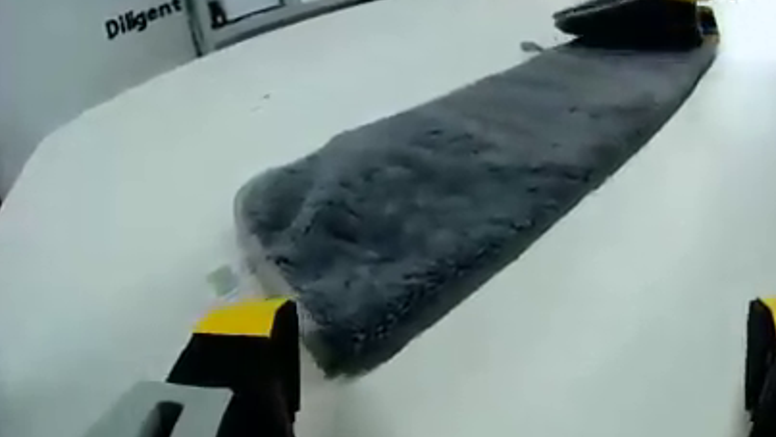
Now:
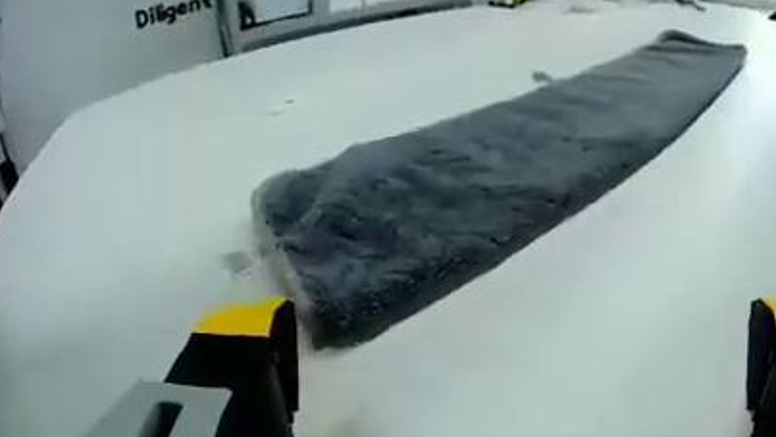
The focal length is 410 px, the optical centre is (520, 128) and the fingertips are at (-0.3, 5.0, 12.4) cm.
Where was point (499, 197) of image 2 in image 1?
[511, 177]
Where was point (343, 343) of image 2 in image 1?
[357, 369]
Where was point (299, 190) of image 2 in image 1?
[286, 189]
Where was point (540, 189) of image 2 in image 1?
[554, 165]
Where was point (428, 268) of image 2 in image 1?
[446, 267]
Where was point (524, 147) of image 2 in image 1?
[528, 120]
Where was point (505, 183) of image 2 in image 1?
[515, 162]
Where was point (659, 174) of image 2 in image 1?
[672, 142]
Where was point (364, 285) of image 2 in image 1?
[374, 296]
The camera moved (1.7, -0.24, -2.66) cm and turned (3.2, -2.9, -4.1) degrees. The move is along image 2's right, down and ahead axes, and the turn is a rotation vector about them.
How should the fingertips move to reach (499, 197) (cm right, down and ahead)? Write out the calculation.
Same point in image 1: (511, 177)
Lens distortion: small
Without the rotation = (511, 177) rotated by (-3.2, 2.9, 4.1) degrees = (527, 200)
Disparity in x = 527 - 499 = 28 px
Pixels from centre = 527 - 520 = 7 px
Depth = (focal length * move right - pixels from centre * move ahead) / disparity = (410 * 1.7 - 7 * (-2.66)) / 28 = (697 - (-18.62)) / 28 = 715.62 / 28 = 25.6 cm
Right of the camera = (x - centre x) * depth / focal length = (499 - 520) * 25.6 / 410 = -1.3 cm
Down from the camera = (y - centre y) * depth / focal length = (197 - 128) * 25.6 / 410 = 4.3 cm
Offset = (right, down, depth) - fingertips = (-1.3, 4.3, 25.6) - (-0.3, 5.0, 12.4) = (-1.0, -0.7, 13.2) cm
Between the fingers? no
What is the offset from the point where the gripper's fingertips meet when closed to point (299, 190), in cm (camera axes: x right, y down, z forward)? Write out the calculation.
Same point in image 1: (286, 189)
Lens distortion: too large to triangulate
Depth by eye: about 24.2 cm
Right of the camera: about -14.7 cm
Down from the camera: about 4.1 cm
Offset = (right, down, depth) - fingertips = (-14.7, 4.1, 24.2) - (-0.3, 5.0, 12.4) = (-14.4, -0.9, 11.8) cm
Between the fingers? no
